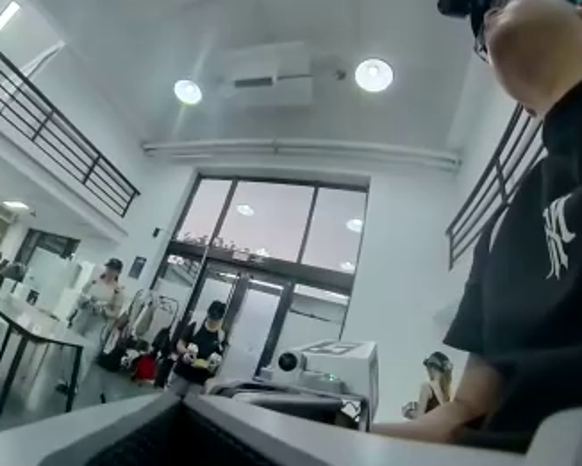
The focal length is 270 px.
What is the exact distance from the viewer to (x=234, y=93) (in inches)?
176.08

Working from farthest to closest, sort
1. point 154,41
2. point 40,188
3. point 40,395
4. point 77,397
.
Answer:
point 154,41 > point 40,188 > point 77,397 > point 40,395

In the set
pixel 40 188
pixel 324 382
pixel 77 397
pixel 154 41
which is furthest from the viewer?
pixel 154 41

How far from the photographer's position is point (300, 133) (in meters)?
4.985

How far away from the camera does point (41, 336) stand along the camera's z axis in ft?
3.236

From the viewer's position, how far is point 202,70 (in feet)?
13.570

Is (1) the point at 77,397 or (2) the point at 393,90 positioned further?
(2) the point at 393,90

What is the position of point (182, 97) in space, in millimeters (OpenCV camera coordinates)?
(-1697, -2441, 4278)

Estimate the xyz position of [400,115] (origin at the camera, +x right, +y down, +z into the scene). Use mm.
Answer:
(1784, -1808, 4351)

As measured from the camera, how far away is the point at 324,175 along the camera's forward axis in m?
4.982

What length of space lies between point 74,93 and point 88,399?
16.335 feet

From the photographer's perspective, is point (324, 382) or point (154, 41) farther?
point (154, 41)

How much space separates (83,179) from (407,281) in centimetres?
548.4

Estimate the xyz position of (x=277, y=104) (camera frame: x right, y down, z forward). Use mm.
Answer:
(-123, -2176, 4580)

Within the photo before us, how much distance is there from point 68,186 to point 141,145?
2.346m

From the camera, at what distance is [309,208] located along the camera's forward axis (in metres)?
4.964

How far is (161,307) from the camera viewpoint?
401.5cm

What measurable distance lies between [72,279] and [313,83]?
561.8 cm

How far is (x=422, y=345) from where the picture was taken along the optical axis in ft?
11.318

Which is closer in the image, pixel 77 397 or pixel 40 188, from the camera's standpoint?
pixel 77 397

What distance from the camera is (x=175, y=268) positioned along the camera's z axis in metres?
4.651

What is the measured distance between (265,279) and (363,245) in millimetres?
1583

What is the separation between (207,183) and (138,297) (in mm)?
2842
